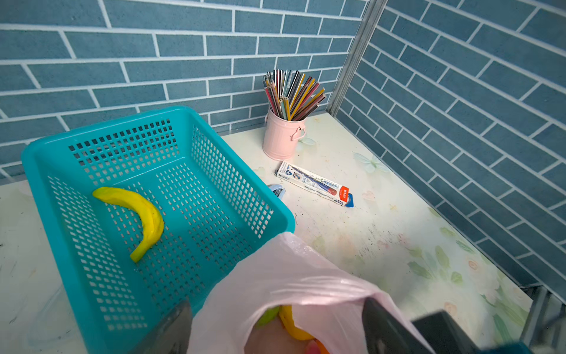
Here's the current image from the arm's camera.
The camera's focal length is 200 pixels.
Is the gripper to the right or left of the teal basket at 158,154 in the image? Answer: right
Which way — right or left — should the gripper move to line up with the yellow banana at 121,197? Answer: left
